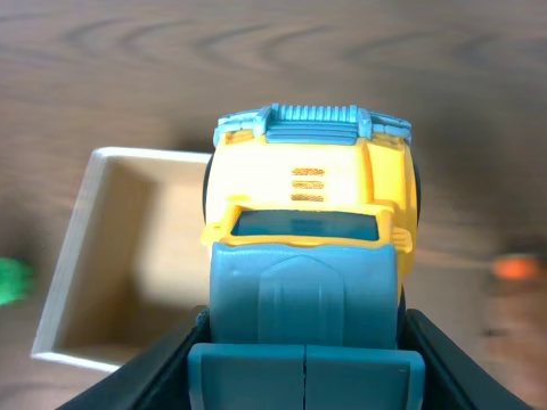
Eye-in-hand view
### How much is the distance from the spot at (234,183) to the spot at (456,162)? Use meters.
Just about 0.358 m.

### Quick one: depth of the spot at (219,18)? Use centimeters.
Looks like 49.7 cm.

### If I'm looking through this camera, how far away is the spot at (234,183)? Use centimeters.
9.3 cm or so.

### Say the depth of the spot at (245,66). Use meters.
Its depth is about 0.469 m.

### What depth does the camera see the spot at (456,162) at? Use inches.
Depth: 15.1 in.

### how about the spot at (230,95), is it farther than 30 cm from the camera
Yes.

